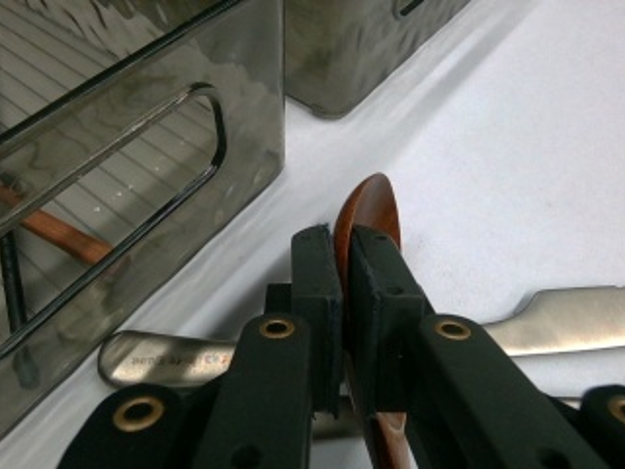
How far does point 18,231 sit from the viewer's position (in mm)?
143

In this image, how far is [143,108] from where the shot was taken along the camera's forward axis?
0.293 feet

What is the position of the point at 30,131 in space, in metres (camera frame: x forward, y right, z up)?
(0.071, -0.049, 0.018)

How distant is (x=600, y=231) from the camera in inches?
6.32

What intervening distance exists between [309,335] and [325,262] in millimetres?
24

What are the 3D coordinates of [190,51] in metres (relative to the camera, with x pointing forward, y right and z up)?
(0.092, -0.027, 0.040)

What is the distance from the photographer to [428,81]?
0.663ft

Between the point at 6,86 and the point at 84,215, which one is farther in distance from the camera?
the point at 6,86

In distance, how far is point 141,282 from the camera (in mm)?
127

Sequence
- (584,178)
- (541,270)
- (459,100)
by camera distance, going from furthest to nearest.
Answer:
(459,100), (584,178), (541,270)

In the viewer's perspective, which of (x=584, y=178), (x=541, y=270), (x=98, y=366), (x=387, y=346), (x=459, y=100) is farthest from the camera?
(x=459, y=100)

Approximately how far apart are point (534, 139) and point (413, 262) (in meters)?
0.09

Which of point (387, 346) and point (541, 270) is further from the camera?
point (541, 270)

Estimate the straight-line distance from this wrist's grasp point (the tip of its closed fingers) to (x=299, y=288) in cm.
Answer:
3.4

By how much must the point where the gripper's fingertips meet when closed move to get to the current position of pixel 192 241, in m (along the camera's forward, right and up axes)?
(0.025, -0.046, 0.005)

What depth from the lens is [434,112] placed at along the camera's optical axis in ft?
0.63

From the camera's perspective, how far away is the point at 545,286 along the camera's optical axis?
0.15 metres

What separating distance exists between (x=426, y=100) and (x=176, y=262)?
13.2cm

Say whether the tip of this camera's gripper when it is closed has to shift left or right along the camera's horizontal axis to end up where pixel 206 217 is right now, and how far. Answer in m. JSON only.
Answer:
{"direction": "left", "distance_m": 0.041}

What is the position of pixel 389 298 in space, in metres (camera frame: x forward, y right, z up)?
(0.076, 0.014, -0.011)

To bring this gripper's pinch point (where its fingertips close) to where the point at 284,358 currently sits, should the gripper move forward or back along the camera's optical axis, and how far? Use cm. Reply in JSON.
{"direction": "back", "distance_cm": 5.0}

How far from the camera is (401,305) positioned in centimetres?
7.7

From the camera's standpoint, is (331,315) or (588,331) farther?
(588,331)

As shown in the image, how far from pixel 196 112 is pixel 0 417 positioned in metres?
0.13

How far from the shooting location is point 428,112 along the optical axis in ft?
0.63

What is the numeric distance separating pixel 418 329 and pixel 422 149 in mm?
121
